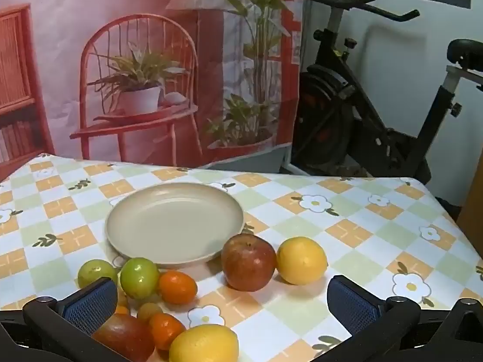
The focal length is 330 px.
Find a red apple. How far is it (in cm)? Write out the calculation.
Position in the image: (248, 256)
Endpoints: (248, 233), (248, 291)
Size in the image = 291 − 233 = 58 px
Real size ≈ 6.6 cm
Depth = focal length × real size / size in the image = 330 × 6.6 / 58 = 37.6 cm
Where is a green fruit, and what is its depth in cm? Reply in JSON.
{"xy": [139, 276], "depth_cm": 34.6}
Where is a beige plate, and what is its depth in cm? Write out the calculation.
Position in the image: (175, 225)
Endpoints: (105, 225), (243, 225)
Size in the image = 243 − 105 = 138 px
Real size ≈ 19.9 cm
Depth = focal length × real size / size in the image = 330 × 19.9 / 138 = 47.6 cm
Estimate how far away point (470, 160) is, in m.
1.113
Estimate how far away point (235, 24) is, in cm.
107.3
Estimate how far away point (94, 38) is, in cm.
83.4
